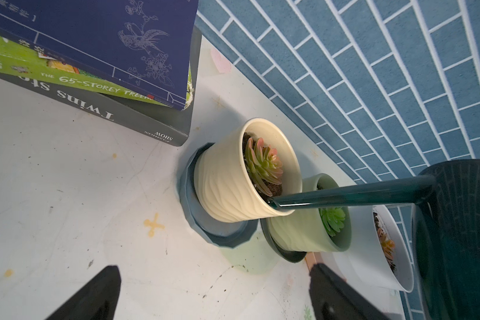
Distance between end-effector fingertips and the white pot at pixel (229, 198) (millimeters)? 115 mm.
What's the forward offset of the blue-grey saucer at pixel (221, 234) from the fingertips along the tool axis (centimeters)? 12.6 cm.
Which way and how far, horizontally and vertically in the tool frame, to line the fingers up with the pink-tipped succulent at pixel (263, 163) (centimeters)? Right 5.4 cm, down 2.0 cm.
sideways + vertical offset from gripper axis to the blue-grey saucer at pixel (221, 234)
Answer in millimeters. Right 9 mm, down 117 mm.
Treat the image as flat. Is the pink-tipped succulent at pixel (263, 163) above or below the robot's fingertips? Above.
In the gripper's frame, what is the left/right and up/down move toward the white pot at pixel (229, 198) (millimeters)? Right 16 mm, down 45 mm.
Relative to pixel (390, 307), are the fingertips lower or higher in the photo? Higher.
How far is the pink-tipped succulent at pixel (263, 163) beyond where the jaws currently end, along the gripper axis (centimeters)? 13.0 cm.
